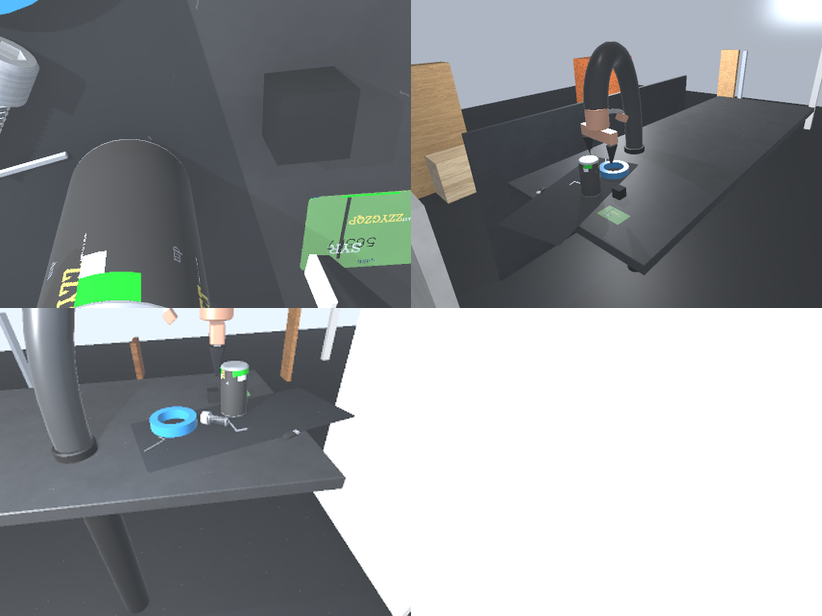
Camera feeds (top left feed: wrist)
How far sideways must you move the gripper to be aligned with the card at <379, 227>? right: 13.7 centimeters
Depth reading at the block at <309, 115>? 19.4 centimeters
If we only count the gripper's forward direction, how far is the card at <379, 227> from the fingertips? 11.0 centimeters
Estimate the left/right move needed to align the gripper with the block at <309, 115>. right: 7.0 centimeters
